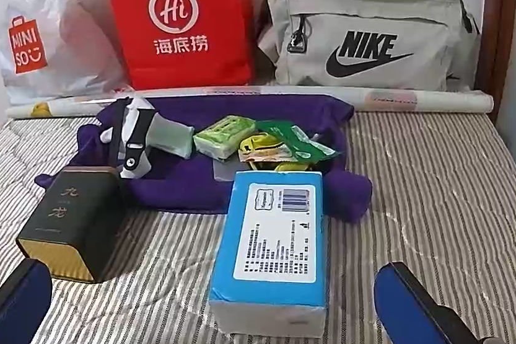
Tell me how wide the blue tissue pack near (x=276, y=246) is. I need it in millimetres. 91
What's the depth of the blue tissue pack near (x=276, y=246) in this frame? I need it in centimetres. 30.4
